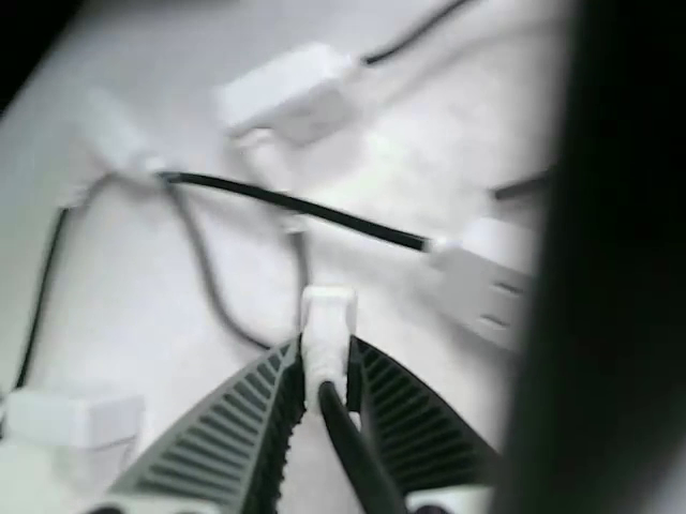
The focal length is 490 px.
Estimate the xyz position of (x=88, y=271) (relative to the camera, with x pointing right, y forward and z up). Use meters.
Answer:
(-0.108, 0.213, -0.008)

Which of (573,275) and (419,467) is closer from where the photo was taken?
(419,467)

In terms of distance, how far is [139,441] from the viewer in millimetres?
189

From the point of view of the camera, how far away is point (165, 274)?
0.197 metres

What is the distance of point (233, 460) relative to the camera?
8.6 cm

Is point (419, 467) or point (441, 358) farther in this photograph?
point (441, 358)

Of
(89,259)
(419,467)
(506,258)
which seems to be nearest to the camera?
(419,467)

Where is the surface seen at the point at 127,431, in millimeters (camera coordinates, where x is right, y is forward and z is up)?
(-79, 184, -67)

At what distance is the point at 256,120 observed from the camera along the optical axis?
0.581 ft

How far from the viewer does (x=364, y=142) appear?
0.566 ft

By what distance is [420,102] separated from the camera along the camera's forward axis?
167 millimetres

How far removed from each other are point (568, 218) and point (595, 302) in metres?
0.026

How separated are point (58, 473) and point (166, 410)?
59 millimetres

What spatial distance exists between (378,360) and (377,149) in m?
0.083

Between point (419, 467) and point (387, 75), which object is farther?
point (387, 75)

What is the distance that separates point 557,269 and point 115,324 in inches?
6.70

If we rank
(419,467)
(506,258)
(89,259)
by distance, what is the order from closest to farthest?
1. (419,467)
2. (506,258)
3. (89,259)

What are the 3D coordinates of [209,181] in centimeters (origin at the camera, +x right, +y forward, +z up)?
(-4.9, 19.0, 2.8)

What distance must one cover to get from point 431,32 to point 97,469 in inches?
7.93

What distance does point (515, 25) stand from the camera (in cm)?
15.6

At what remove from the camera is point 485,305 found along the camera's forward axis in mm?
144

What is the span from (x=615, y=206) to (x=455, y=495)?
109 millimetres

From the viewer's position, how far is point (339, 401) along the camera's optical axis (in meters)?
0.109
